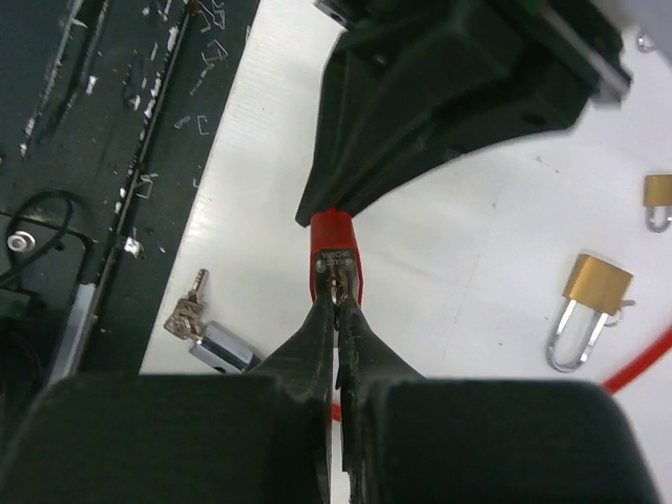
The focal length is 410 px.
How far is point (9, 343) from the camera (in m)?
0.249
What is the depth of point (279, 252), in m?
0.313
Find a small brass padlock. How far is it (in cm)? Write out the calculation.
Location: (656, 184)
Edge pixels: (657, 174), (657, 232)
Size in the image = 232 - 174 = 58 px
Physical size: about 6.0 cm
Depth = focal length * physical size / size in the image = 410 * 6.0 / 58 = 42.4 cm
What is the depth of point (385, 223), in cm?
33.5
